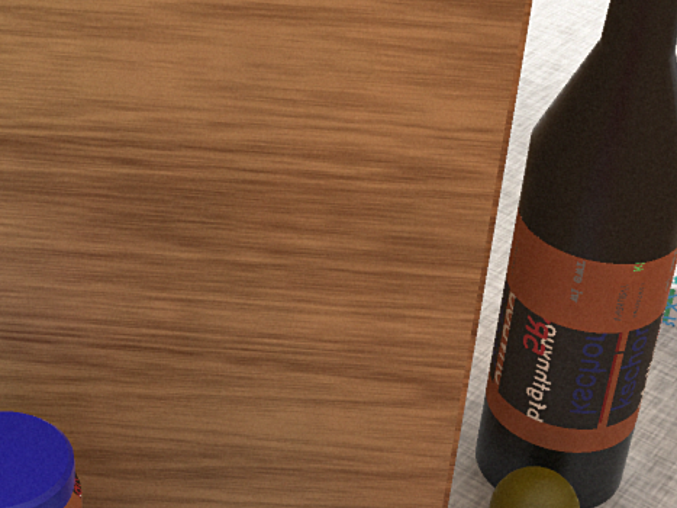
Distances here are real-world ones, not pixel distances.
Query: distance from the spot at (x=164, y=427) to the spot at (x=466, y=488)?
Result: 19.1 cm
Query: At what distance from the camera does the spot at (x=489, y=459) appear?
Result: 73.0 cm
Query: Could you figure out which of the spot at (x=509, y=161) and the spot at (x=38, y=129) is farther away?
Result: the spot at (x=509, y=161)
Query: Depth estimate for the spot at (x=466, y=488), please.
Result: 73.0 cm
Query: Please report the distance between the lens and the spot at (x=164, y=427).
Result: 60.4 cm
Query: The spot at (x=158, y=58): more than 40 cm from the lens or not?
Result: yes
